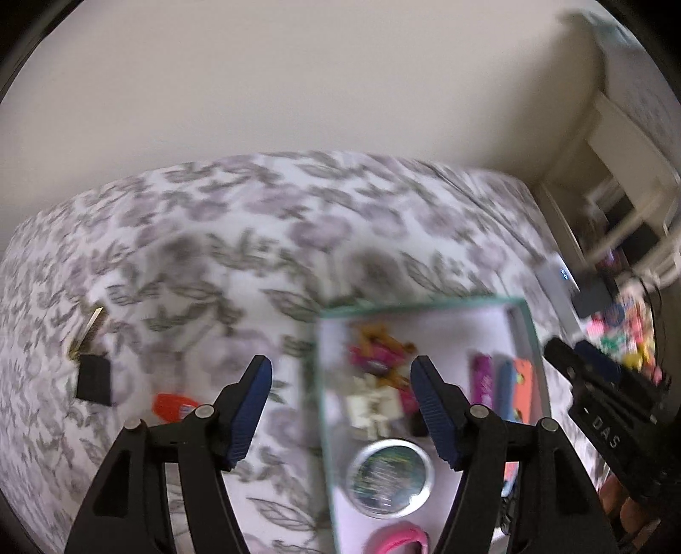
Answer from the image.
Prompt: The spot at pixel 366,395 or the spot at pixel 319,331, which one's closer?
Response: the spot at pixel 366,395

Prompt: Where along the depth axis is the spot at pixel 322,307, counting from the camera? Roughly is fine. Spell it out.
Response: ten inches

Prompt: Which is farther away in this picture, the spot at pixel 230,431 or the spot at pixel 373,369?
Response: the spot at pixel 373,369

